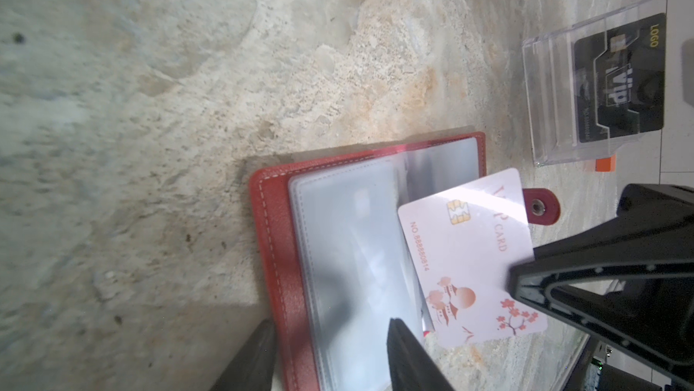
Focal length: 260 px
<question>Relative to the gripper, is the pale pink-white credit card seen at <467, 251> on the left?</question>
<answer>No.</answer>
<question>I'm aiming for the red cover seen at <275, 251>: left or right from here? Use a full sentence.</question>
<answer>The red cover seen at <275, 251> lies to the gripper's left.</answer>
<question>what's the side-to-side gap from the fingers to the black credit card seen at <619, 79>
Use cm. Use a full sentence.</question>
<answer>The lateral offset of the black credit card seen at <619, 79> from the gripper fingertips is 24.5 centimetres to the right.</answer>
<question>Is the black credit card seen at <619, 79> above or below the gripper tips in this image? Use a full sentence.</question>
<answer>In the image, the black credit card seen at <619, 79> is above the gripper tips.</answer>
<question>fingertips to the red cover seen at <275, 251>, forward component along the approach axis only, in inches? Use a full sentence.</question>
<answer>Depth-wise, along the approach, the red cover seen at <275, 251> lies in front of the fingers by 0.5 inches.</answer>
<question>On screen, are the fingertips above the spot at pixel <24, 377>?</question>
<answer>Yes.</answer>
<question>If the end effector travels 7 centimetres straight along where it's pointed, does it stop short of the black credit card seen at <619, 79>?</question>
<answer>Yes.</answer>
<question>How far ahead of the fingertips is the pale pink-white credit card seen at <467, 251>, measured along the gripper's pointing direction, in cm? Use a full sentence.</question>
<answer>Counting only the direction the gripper points, the pale pink-white credit card seen at <467, 251> is ahead of the jaw tips by 4.3 centimetres.</answer>
